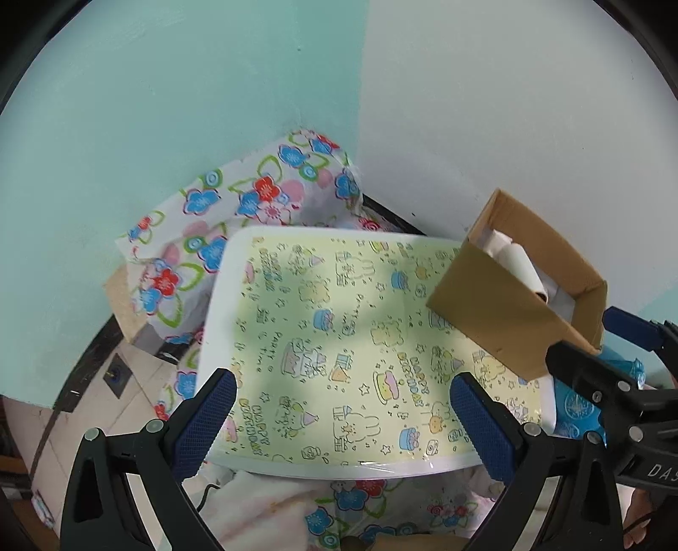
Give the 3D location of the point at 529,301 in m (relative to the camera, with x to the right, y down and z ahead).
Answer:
(0.212, 0.014, 0.229)

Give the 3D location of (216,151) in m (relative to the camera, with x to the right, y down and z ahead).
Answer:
(-0.266, -0.301, 0.471)

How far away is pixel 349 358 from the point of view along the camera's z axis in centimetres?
35.5

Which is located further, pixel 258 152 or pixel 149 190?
pixel 258 152

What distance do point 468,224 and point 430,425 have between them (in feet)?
1.297

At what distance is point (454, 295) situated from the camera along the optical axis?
1.040 feet

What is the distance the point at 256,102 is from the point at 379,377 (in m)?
0.601

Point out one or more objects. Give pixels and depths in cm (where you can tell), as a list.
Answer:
- yellow birthday-print board (339, 339): 36.5 cm
- tiled floor (98, 407)
- white roll (523, 266): 26.6 cm
- cardboard box (514, 292): 23.9 cm

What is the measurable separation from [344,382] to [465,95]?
462 mm

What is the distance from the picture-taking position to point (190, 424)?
6.7cm

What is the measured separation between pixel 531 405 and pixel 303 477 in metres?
0.367

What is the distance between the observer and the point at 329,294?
392 mm

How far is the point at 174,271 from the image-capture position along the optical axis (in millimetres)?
403

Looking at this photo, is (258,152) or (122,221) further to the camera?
(258,152)

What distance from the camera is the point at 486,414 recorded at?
2.85 inches

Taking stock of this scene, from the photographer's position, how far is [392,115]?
382 mm

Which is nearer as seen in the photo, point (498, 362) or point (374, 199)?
point (498, 362)

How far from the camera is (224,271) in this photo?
1.239ft
